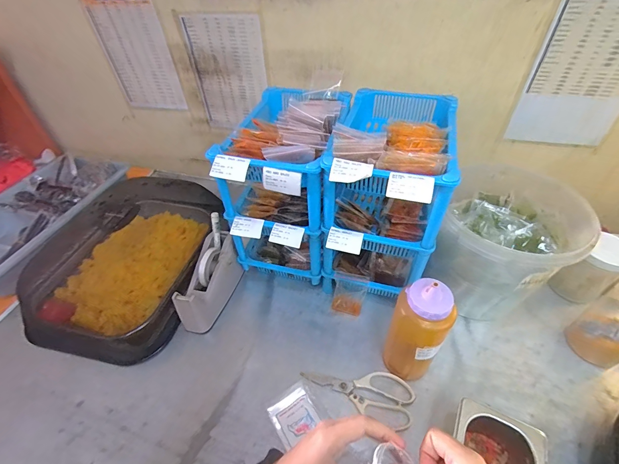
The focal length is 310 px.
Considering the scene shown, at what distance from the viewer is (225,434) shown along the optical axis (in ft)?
1.70

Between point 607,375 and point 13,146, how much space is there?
1863mm

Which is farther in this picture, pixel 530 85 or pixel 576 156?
pixel 576 156

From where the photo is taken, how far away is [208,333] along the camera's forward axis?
644 mm

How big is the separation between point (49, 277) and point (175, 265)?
0.980 ft

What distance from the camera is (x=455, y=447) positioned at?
26.3 centimetres

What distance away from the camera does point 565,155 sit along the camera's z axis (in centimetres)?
77.0

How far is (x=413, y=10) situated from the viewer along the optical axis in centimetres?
64.9

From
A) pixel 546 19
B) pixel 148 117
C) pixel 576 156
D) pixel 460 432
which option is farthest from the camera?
pixel 148 117

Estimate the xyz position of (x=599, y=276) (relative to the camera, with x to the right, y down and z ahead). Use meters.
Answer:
(0.577, 0.088, 0.612)

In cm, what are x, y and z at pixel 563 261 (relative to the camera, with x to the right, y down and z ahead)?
(39.3, 4.5, 47.4)

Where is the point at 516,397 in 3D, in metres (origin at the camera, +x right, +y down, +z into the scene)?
(0.359, 0.287, 0.532)

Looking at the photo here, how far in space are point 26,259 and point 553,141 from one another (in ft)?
4.31

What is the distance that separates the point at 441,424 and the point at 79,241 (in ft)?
2.84

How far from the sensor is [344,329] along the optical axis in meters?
0.65

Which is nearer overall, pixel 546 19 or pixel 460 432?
pixel 460 432

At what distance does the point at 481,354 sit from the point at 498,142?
1.748 ft

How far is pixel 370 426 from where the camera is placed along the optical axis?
11.43 inches

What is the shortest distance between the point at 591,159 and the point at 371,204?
0.58 metres

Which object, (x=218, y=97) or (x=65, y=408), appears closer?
(x=65, y=408)

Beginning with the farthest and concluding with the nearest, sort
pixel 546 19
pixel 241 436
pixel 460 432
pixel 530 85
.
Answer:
pixel 530 85 → pixel 546 19 → pixel 241 436 → pixel 460 432

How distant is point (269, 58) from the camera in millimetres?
779

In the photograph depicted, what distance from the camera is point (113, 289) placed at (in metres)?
0.67
